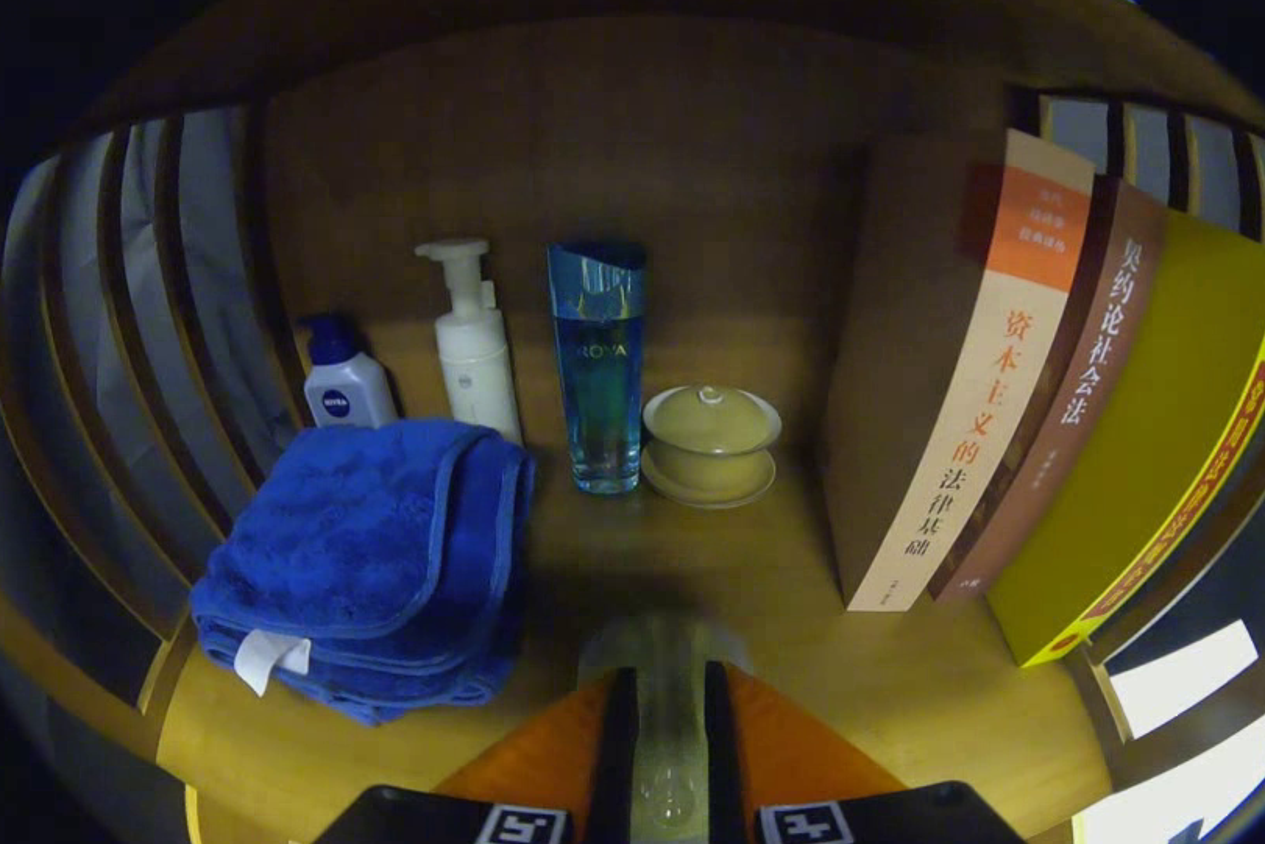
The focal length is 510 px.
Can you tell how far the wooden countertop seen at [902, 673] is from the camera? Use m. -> 0.226 metres.
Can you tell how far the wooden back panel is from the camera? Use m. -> 0.231 metres.
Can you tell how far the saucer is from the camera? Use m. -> 0.317 metres.
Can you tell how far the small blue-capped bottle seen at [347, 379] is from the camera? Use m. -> 0.288 metres.
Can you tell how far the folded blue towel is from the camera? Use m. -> 0.191 metres.
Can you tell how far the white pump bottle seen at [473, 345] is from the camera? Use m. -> 0.280 metres.
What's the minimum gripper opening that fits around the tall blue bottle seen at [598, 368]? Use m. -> 0.047 metres.
